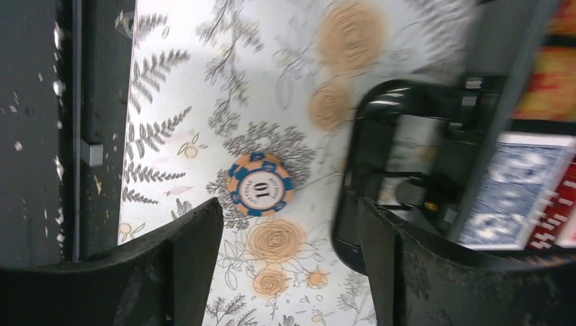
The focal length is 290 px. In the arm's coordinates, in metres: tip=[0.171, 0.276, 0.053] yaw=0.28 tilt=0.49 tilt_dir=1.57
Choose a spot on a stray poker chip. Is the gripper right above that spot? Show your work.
Stray poker chip: pixel (261, 189)
Where the gripper would land: (280, 170)
Gap right in the picture ≈ -0.013 m
Gap up in the picture ≈ -0.013 m
Picture right, in the arm's axes = (cos(yaw), sin(yaw)) = (cos(0.28), sin(0.28)) = (0.961, 0.276)
Picture up, in the arm's axes = (-sin(yaw), cos(yaw)) = (-0.276, 0.961)
Move = gap right × picture right + gap up × picture up = -0.013 × (0.961, 0.276) + (-0.013) × (-0.276, 0.961) = (-0.009, -0.016) m
Target = tip + move = (0.171, 0.276) + (-0.009, -0.016) = (0.162, 0.260) m
Length of the move = √((-0.009)² + (-0.016)²) = 0.018 m
Lined up (within 0.02 m)? 0.018 < 0.02, so yes
